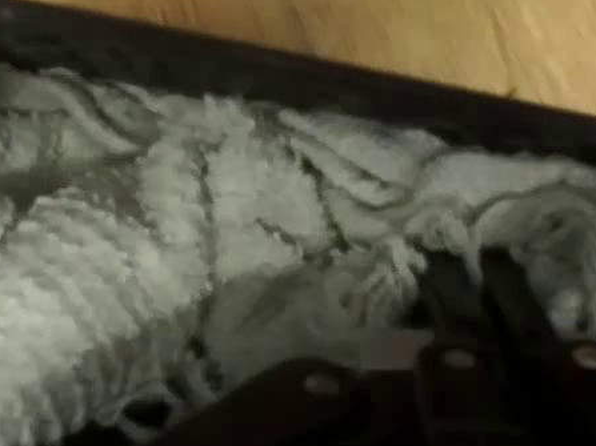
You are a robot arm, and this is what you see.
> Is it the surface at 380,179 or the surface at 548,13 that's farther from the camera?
the surface at 548,13
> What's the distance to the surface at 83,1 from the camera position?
approx. 0.254 m
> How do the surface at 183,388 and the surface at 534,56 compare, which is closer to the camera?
the surface at 183,388
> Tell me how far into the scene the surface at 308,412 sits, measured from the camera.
approx. 0.117 m
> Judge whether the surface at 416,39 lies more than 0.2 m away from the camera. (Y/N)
Y
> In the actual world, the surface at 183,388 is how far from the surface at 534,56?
approx. 0.152 m
